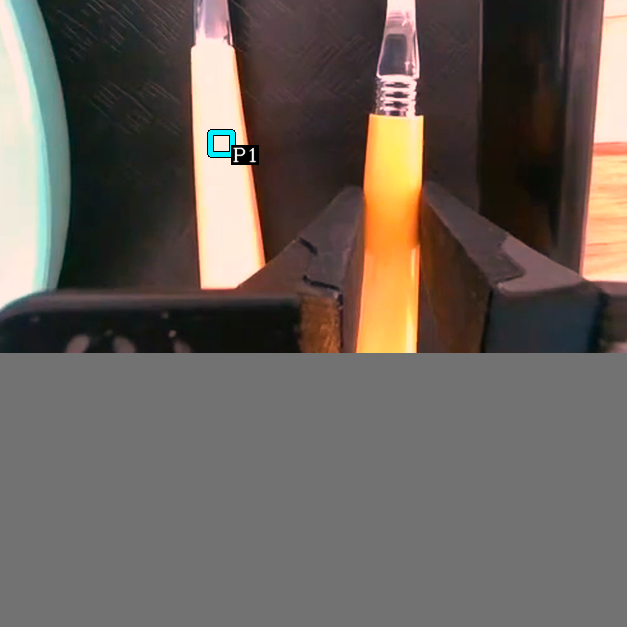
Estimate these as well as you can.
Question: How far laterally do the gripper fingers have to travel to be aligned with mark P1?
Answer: Left 4.4 centimetres

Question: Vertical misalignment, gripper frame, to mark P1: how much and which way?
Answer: Up 1.6 centimetres

